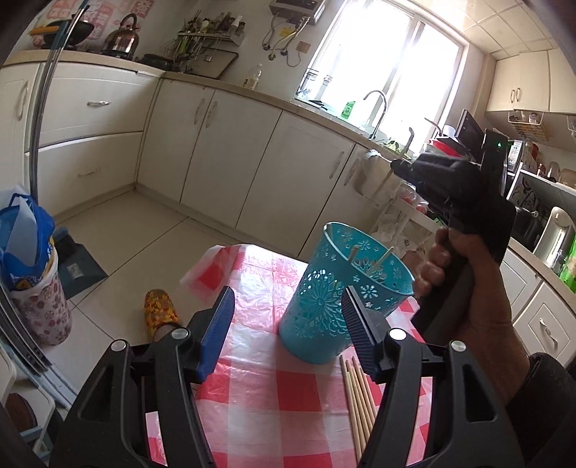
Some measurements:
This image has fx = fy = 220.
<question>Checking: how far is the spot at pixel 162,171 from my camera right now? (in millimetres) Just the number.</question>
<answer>1139</answer>
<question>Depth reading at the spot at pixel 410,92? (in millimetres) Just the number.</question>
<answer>1303</answer>
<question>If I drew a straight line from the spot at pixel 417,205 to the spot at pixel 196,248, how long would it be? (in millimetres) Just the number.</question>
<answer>1043</answer>
